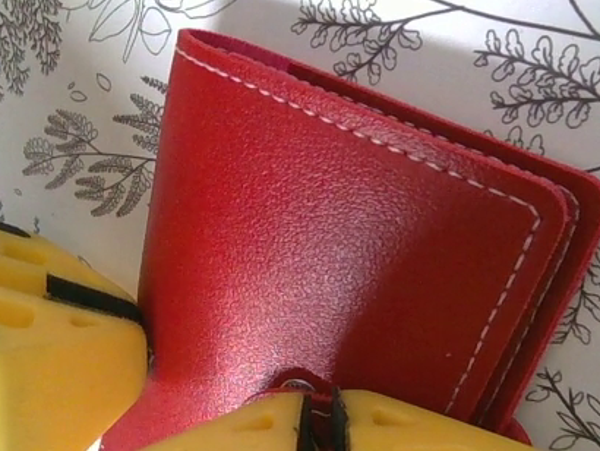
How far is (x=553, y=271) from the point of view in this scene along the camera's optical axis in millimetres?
79

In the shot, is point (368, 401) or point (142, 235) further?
point (142, 235)

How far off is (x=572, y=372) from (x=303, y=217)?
4.9 centimetres

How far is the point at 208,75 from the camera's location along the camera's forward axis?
0.095 m

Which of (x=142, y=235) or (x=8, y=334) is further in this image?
(x=142, y=235)

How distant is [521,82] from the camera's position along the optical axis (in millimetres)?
84

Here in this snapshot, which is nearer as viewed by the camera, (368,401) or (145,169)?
(368,401)

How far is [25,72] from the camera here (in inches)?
5.89

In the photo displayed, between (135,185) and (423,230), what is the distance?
7.9cm

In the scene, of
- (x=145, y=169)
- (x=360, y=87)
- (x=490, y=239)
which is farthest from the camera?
(x=145, y=169)

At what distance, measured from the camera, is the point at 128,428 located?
0.132m

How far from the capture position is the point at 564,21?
8.0 centimetres

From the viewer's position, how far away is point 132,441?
13.2 centimetres

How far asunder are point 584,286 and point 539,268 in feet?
0.053

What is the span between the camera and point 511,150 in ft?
0.273

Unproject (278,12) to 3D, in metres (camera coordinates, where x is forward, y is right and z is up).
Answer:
(0.105, -0.004, 0.040)

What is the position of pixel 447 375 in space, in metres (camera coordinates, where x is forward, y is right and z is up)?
(0.085, 0.022, -0.022)

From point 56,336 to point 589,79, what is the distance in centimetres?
9.4

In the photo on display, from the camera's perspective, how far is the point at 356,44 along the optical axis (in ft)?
0.321

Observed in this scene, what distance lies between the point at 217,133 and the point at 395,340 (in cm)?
4.4

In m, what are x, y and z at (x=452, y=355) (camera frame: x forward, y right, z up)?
(0.083, 0.022, -0.019)

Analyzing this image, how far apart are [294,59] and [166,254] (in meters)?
0.044

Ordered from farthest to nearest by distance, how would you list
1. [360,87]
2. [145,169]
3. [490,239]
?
1. [145,169]
2. [360,87]
3. [490,239]
